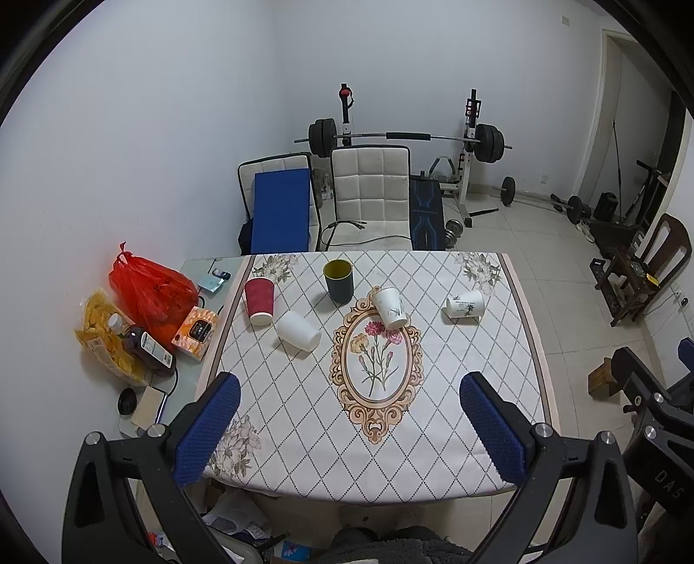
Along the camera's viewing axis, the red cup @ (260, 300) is 695 millimeters out.
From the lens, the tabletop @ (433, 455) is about 470 millimeters away.
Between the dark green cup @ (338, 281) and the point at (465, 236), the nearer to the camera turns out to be the dark green cup @ (338, 281).
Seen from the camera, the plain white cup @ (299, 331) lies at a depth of 626 millimeters.
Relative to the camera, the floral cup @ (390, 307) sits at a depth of 651 millimeters.
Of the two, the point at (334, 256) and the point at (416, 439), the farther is the point at (334, 256).
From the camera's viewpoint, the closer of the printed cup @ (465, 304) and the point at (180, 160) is the printed cup @ (465, 304).
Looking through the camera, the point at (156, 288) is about 630 millimeters away.
